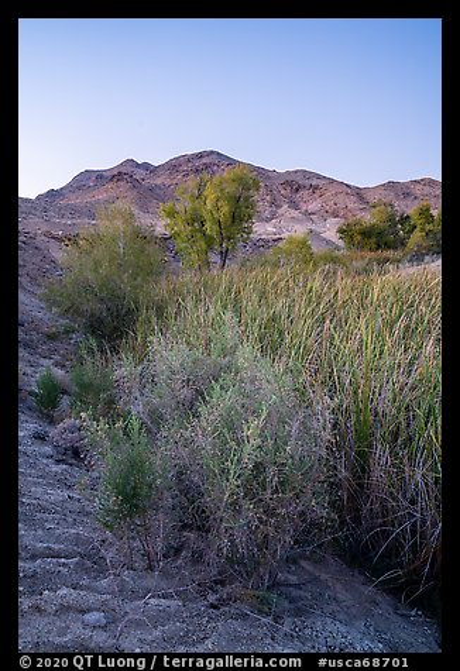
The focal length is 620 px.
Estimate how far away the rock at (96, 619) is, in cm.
298.0
